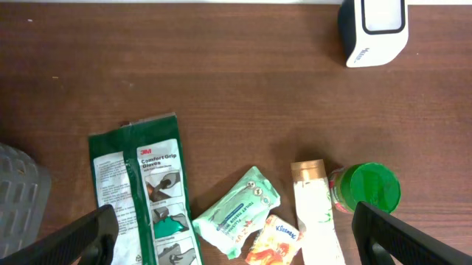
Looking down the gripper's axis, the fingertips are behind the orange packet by 157 mm.
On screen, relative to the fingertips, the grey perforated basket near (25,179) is higher.
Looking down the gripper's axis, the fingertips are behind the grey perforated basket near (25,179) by 170 mm.
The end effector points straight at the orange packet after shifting 56 mm right and 209 mm down.
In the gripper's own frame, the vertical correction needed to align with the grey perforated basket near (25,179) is 111 mm down.
